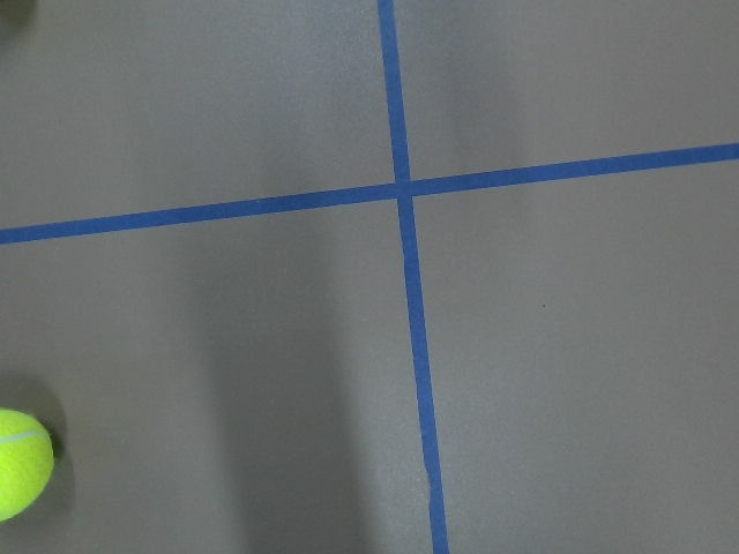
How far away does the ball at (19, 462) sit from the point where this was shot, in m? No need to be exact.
0.32 metres
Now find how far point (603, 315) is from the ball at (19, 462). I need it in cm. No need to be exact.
37 centimetres
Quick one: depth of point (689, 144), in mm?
335 millimetres
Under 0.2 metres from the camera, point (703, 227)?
no
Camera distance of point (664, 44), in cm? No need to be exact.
33 centimetres
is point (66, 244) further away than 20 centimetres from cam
yes
